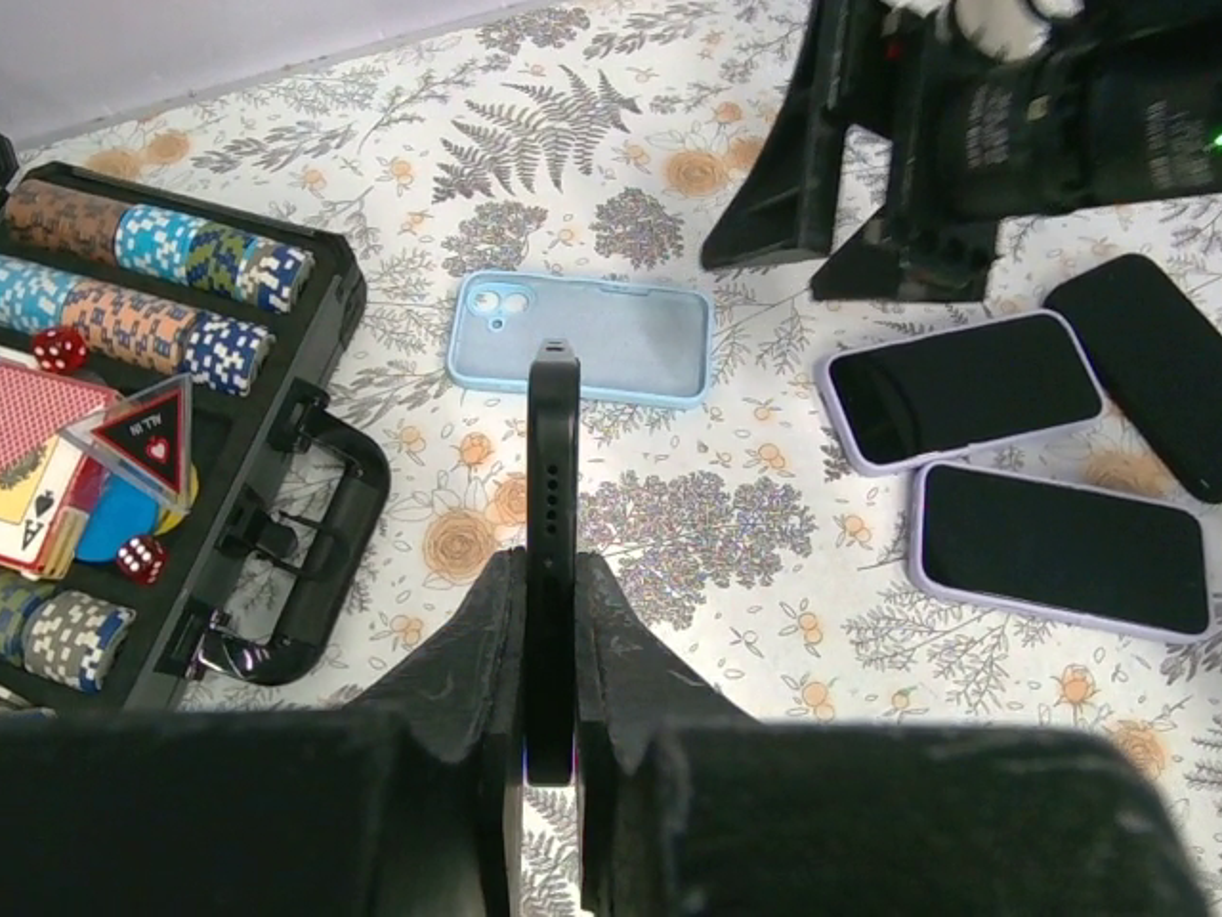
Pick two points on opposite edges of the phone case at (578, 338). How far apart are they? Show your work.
True size ≈ 15.1 cm
Endpoints: (454, 326), (708, 351)
Size in the image = √((708 − 454)² + (351 − 326)²) = 255 px
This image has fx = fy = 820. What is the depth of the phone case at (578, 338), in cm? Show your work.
Distance from the camera = focal length × true size ÷ size in the image = 820 × 15.1 ÷ 255 = 48.6 cm
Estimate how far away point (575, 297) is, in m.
0.497
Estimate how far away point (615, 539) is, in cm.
44.3
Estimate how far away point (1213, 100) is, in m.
0.240
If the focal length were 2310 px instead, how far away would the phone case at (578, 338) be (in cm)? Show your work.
Distance from the camera = focal length × true size ÷ size in the image = 2310 × 15.1 ÷ 255 = 136.8 cm
